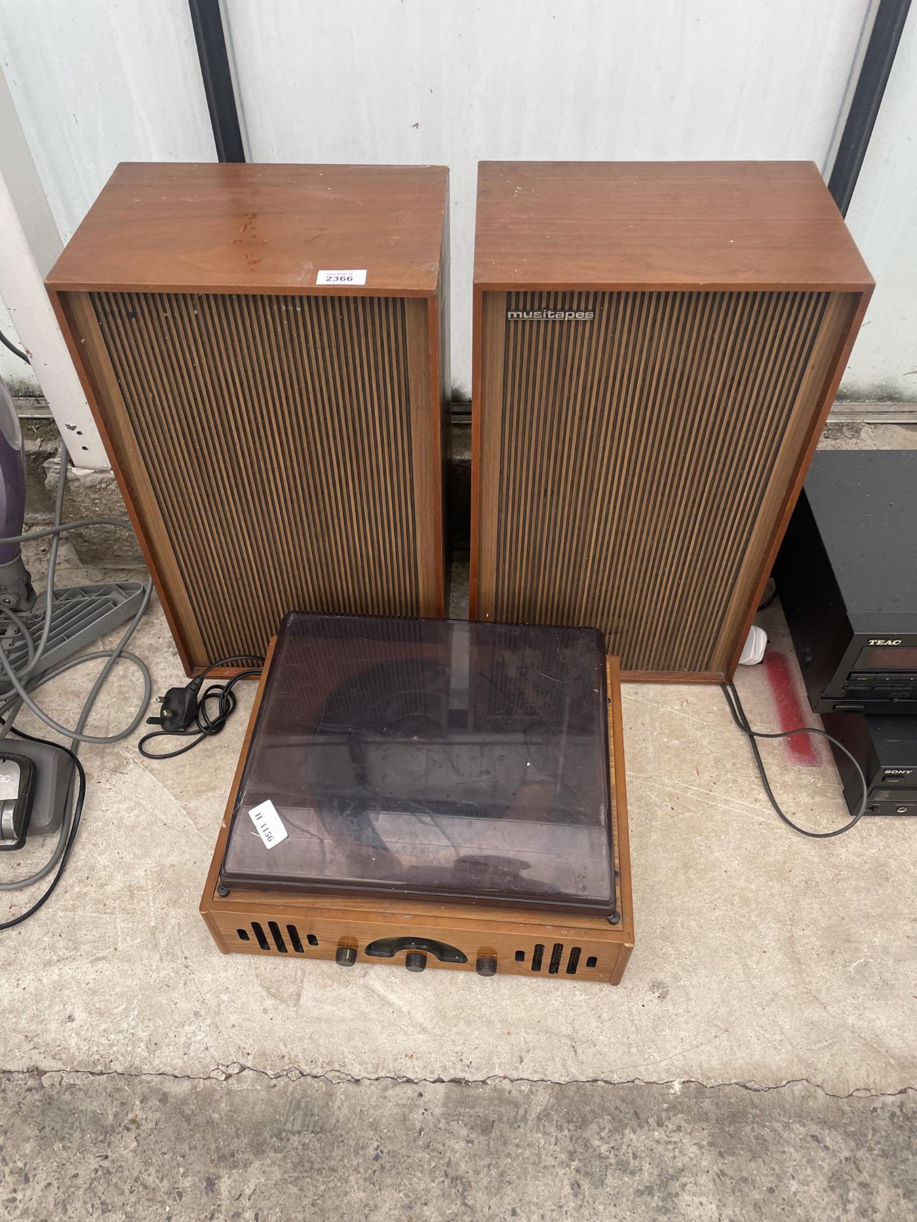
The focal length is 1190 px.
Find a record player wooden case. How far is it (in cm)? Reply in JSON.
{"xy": [425, 918], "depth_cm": 99.9}
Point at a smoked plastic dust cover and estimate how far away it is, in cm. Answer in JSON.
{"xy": [430, 763], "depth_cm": 104.9}
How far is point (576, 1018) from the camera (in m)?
1.046
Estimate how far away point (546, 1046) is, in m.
1.032
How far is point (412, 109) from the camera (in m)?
1.206
